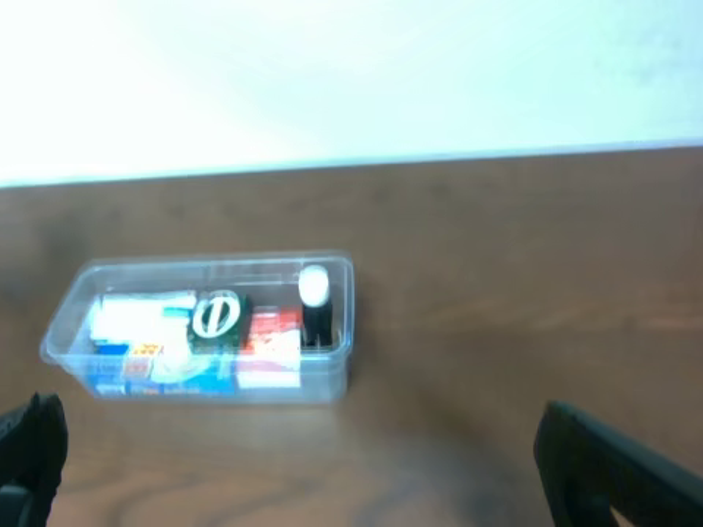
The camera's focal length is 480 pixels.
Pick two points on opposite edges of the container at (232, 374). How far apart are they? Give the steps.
Physical size ≈ 15.7 cm
Edges: (197, 258), (197, 400)
Apparent size = 400 − 258 = 142 px
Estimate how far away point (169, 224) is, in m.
0.77
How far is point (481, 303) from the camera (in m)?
0.57
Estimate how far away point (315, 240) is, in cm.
69.0
